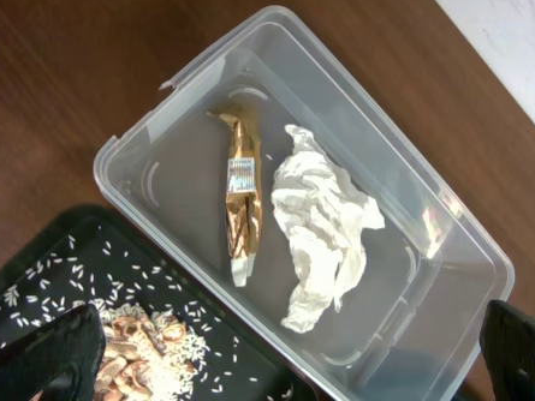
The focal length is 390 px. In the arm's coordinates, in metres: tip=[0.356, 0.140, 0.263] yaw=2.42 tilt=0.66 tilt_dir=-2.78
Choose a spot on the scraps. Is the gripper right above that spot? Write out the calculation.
Scraps: at (144, 341)
Spot straight below the gripper: (202, 264)
Gap right in the image ≈ -0.034 m
Gap up in the image ≈ -0.071 m
Image right, in the arm's axes = (cos(yaw), sin(yaw)) = (cos(2.42), sin(2.42)) = (-0.751, 0.661)
Image up, in the arm's axes = (-sin(yaw), cos(yaw)) = (-0.661, -0.751)
Move = gap right × image right + gap up × image up = -0.034 × (-0.751, 0.661) + (-0.071) × (-0.661, -0.751) = (0.072, 0.031) m
Target = tip + move = (0.356, 0.140) + (0.072, 0.031) = (0.428, 0.171) m
Distance to move = √(0.072² + 0.031²) = 0.078 m
Lined up (within 0.02 m)? 0.078 ≥ 0.02, so no
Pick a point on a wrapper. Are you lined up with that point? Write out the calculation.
Wrapper: at (243, 197)
Spot straight below the gripper: (202, 264)
Gap right in the image ≈ 0.041 m
Gap up in the image ≈ 0.052 m
Image right, in the arm's axes = (cos(yaw), sin(yaw)) = (cos(2.42), sin(2.42)) = (-0.751, 0.661)
Image up, in the arm's axes = (-sin(yaw), cos(yaw)) = (-0.661, -0.751)
Move = gap right × image right + gap up × image up = 0.041 × (-0.751, 0.661) + 0.052 × (-0.661, -0.751) = (-0.065, -0.012) m
Target = tip + move = (0.356, 0.140) + (-0.065, -0.012) = (0.291, 0.128) m
Distance to move = √((-0.065)² + (-0.012)²) = 0.066 m
Lined up (within 0.02 m)? 0.066 ≥ 0.02, so no
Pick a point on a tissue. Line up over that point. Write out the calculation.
Tissue: at (319, 228)
Spot straight below the gripper: (202, 264)
Gap right in the image ≈ 0.109 m
Gap up in the image ≈ 0.026 m
Image right, in the arm's axes = (cos(yaw), sin(yaw)) = (cos(2.42), sin(2.42)) = (-0.751, 0.661)
Image up, in the arm's axes = (-sin(yaw), cos(yaw)) = (-0.661, -0.751)
Move = gap right × image right + gap up × image up = 0.109 × (-0.751, 0.661) + 0.026 × (-0.661, -0.751) = (-0.099, 0.053) m
Target = tip + move = (0.356, 0.140) + (-0.099, 0.053) = (0.257, 0.193) m
Distance to move = √((-0.099)² + 0.053²) = 0.112 m
Already lined up (within 0.02 m)? 0.112 ≥ 0.02, so no
